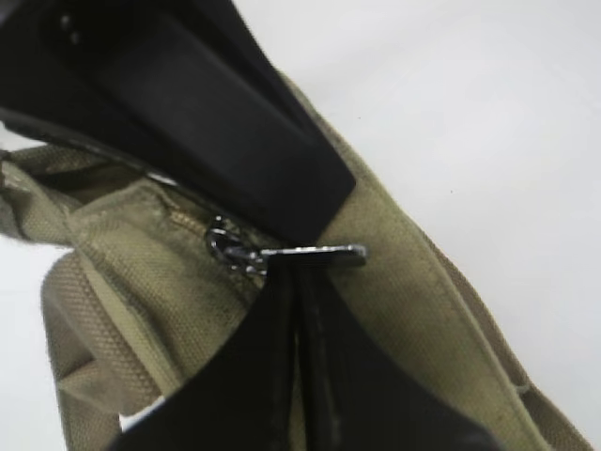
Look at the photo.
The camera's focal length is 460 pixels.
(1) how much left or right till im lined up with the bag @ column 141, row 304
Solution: left 0.041 m
